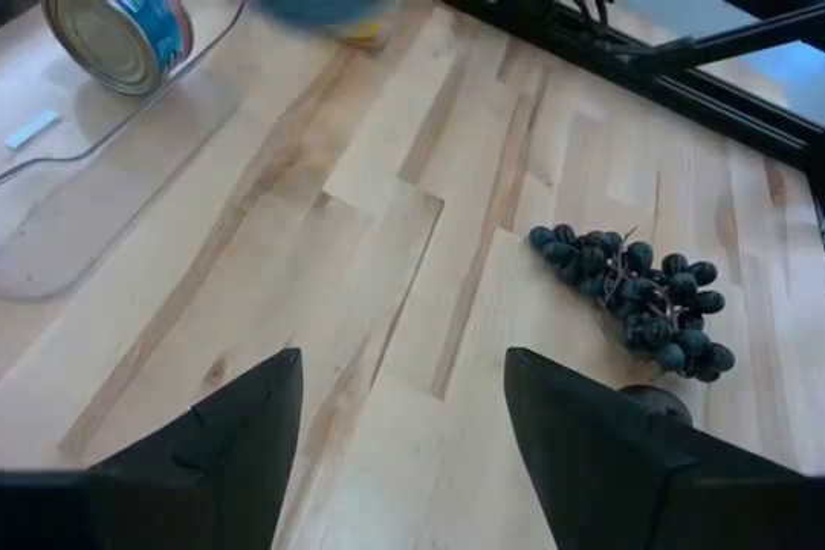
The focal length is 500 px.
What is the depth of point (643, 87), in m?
0.535
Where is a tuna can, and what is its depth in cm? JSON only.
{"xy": [126, 37], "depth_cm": 31.3}
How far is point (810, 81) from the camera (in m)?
0.643
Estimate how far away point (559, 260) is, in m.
0.366
